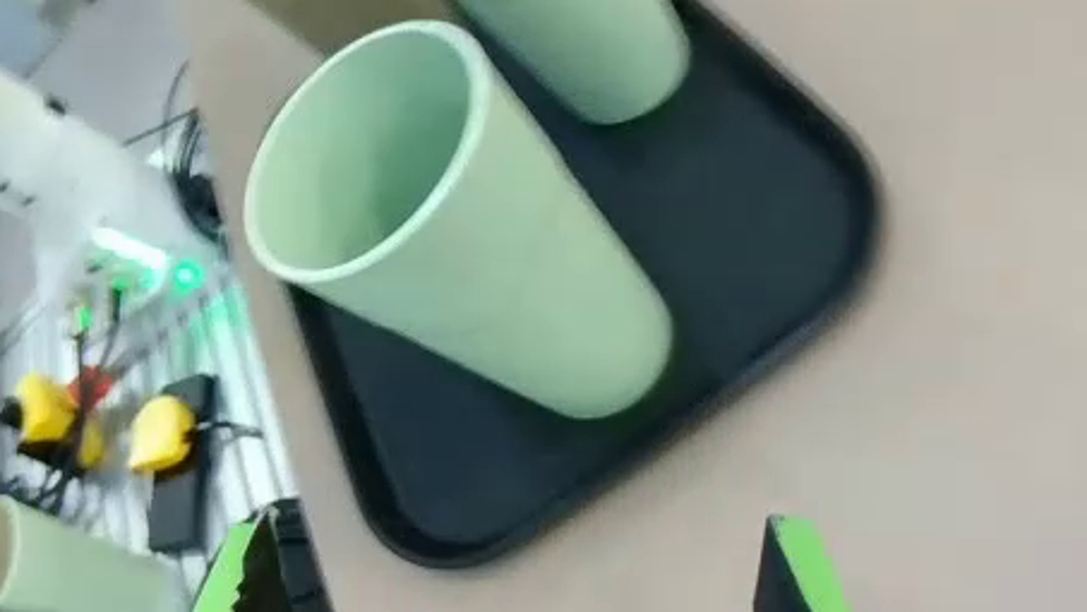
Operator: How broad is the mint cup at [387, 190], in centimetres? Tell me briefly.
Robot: Maybe 7.5 cm.
